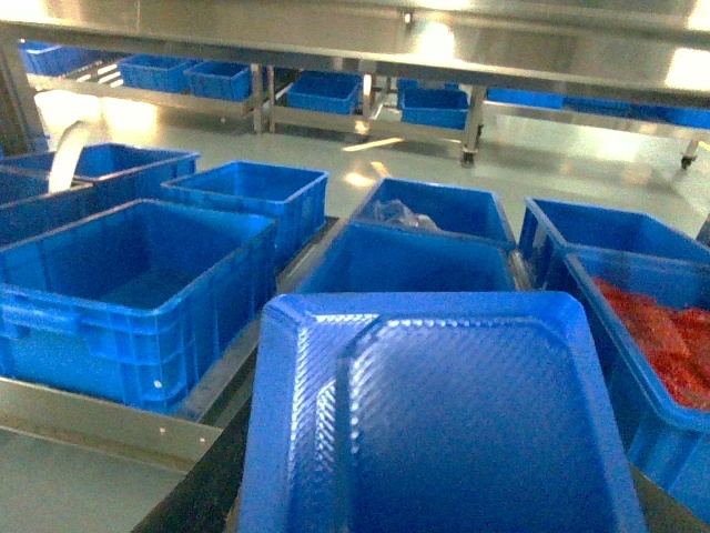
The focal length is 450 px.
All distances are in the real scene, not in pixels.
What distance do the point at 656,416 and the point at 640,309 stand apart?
38.8cm

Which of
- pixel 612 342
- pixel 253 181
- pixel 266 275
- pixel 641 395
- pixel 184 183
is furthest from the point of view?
pixel 253 181

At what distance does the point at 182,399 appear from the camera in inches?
24.11

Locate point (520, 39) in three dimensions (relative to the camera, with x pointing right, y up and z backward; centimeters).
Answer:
(10.2, 15.6, -29.2)

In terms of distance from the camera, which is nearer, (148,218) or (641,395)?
(641,395)

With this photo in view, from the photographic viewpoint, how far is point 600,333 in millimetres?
659

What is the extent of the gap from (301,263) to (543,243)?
1.906 feet

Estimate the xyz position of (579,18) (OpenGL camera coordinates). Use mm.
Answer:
(134, 163, -279)

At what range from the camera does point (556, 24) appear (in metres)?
0.283

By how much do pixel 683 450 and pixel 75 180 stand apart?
1208 mm

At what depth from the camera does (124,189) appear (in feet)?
3.613

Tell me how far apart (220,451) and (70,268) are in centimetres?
84.4

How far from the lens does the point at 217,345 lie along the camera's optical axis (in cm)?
69.1

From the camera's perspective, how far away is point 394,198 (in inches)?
52.79

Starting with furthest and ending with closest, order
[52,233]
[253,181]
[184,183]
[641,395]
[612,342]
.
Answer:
1. [253,181]
2. [184,183]
3. [52,233]
4. [612,342]
5. [641,395]

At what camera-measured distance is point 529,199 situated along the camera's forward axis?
1246 mm

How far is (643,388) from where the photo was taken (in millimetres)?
496

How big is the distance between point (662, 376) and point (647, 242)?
0.704 meters

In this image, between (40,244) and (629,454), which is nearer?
(629,454)

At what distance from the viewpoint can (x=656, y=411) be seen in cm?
46.6

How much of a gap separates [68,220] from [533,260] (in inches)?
42.66

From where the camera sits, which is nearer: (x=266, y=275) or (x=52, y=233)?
(x=52, y=233)

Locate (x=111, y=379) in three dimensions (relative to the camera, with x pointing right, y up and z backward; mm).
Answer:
(-337, -135, -593)
